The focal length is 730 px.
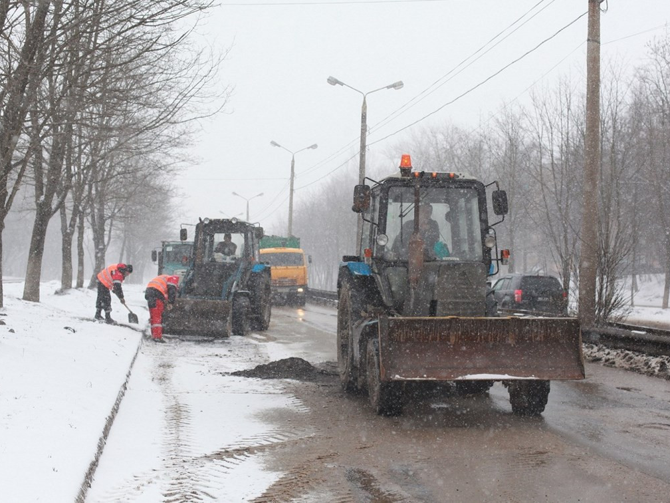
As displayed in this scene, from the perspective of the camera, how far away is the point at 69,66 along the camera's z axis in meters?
9.24

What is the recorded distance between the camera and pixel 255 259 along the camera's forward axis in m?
17.9

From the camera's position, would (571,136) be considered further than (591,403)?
Yes

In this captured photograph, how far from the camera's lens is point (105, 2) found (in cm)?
1005

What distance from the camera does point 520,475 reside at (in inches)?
209

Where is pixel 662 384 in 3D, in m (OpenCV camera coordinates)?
(4.43, 1.81, 9.74)

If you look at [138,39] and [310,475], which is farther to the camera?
[138,39]

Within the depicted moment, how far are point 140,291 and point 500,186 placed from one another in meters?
20.1

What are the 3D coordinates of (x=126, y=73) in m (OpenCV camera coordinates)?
(-3.03, -2.59, 10.75)

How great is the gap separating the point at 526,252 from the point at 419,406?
4659 centimetres

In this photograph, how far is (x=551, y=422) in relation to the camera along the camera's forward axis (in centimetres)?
725

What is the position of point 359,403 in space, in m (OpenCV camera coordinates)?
(0.28, 1.75, 8.42)

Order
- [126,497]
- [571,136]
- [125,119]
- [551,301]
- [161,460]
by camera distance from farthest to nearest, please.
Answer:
[571,136] → [551,301] → [125,119] → [161,460] → [126,497]

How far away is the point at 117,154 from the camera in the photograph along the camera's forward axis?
21.1m

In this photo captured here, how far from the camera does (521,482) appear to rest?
16.8 ft

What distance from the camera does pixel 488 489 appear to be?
4.99m

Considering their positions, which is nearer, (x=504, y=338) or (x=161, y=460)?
(x=161, y=460)

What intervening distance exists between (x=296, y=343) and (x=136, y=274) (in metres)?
58.1

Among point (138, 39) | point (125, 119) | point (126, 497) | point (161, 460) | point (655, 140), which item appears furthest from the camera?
point (655, 140)

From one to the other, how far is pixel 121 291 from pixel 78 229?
46.5 feet

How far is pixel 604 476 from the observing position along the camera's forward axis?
520 centimetres

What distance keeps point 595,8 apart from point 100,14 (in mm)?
9239

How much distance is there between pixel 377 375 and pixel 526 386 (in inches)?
61.7
